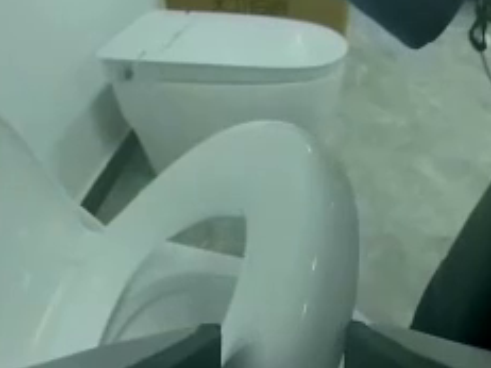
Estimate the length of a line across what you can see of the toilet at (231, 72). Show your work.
Real span ≈ 67.1 cm
Opposite edges: (117, 100), (347, 45)
Apparent span = sqrt((347 - 117)^2 + (100 - 45)^2) = 236 px
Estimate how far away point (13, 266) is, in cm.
33.4
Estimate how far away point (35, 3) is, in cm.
64.5
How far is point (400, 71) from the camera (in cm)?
175.7
